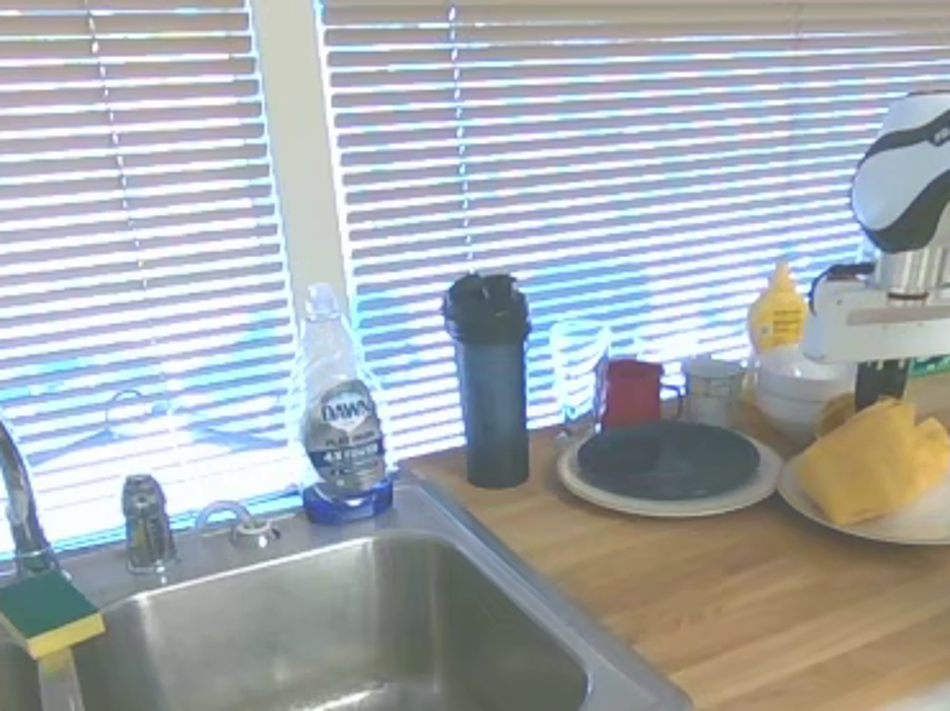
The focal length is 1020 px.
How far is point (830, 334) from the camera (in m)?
1.000
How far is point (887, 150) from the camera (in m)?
0.846
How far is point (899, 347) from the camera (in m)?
1.036
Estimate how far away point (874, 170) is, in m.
0.853
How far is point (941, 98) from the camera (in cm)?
91.7
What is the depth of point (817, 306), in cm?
99.4
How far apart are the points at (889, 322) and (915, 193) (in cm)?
20.9
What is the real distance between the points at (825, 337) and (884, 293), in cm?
7.4
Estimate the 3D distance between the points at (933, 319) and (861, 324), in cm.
8.8
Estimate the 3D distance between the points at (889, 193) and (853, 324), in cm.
18.2
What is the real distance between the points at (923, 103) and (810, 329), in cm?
22.3
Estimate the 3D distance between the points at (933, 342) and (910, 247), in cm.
21.0
